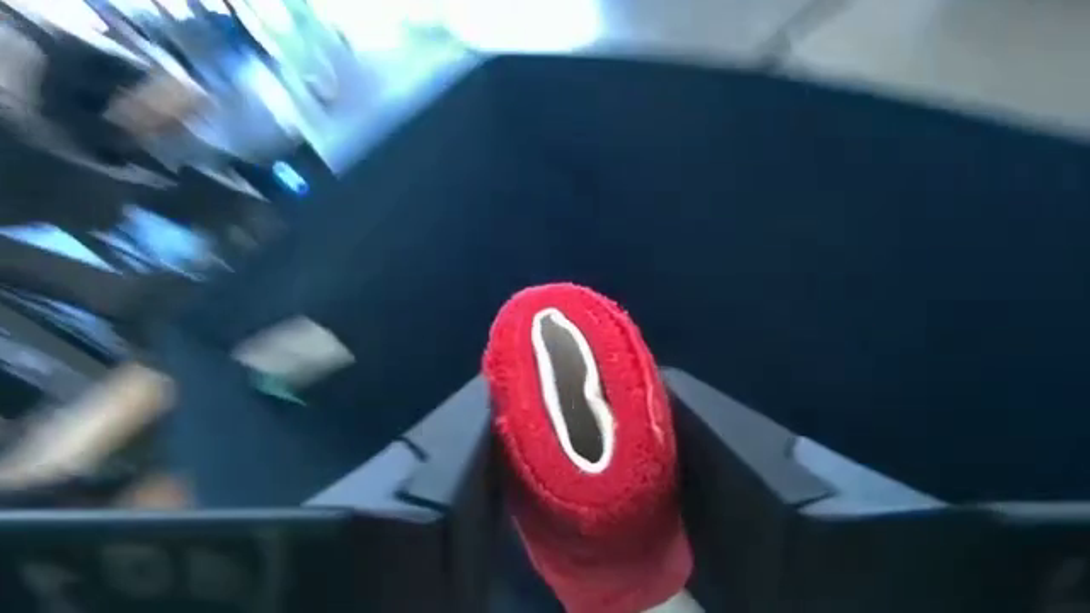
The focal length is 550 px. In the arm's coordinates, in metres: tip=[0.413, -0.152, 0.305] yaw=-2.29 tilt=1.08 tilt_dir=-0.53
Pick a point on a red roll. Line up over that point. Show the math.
Red roll: pixel (571, 401)
Spot straight below the gripper: (596, 401)
Error right in the picture ~ 0.001 m
Error up in the picture ~ -0.011 m
Picture right, in the arm's axes = (cos(yaw), sin(yaw)) = (cos(-2.29), sin(-2.29)) = (-0.659, -0.752)
Picture up, in the arm's axes = (-sin(yaw), cos(yaw)) = (0.752, -0.659)
Move = error right * picture right + error up * picture up = 0.001 * (-0.659, -0.752) + (-0.011) * (0.752, -0.659) = (-0.009, 0.006) m
Target = tip + move = (0.413, -0.152) + (-0.009, 0.006) = (0.404, -0.146) m
Distance to move = sqrt((-0.009)**2 + 0.006**2) = 0.011 m
Already lined up (within 0.02 m)? 0.011 < 0.02, so yes
